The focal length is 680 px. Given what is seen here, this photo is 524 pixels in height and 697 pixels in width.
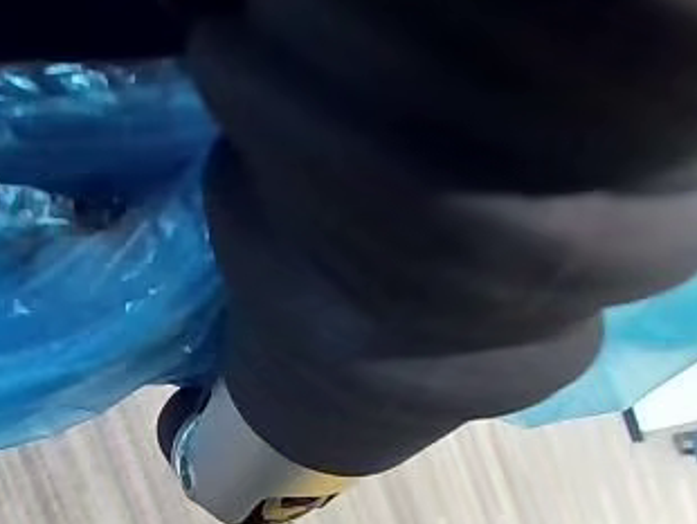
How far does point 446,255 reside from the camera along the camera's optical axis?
0.210 feet

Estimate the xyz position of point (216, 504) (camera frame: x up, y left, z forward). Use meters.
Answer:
(-0.047, 0.025, 0.126)

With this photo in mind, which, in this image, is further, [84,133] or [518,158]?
[84,133]

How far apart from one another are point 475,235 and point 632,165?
0.012m

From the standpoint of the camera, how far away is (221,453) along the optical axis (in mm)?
112

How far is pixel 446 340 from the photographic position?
7.4 centimetres

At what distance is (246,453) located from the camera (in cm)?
10.8

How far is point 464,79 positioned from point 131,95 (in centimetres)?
5.8

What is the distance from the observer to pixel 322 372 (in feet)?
0.270

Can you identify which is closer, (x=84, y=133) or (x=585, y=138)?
(x=585, y=138)

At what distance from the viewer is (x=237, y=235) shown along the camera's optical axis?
78mm

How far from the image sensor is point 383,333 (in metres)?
0.075

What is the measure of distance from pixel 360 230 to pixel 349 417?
0.106 feet

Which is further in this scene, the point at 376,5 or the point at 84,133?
the point at 84,133

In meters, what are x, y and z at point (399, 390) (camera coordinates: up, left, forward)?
(-0.015, -0.006, 0.081)

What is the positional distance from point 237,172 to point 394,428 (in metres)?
0.039

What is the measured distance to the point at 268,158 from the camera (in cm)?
6.5

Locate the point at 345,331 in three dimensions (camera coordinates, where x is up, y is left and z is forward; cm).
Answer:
(-0.8, 0.0, 7.6)

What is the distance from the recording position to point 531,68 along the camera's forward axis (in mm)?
53

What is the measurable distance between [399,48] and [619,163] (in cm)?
1.9
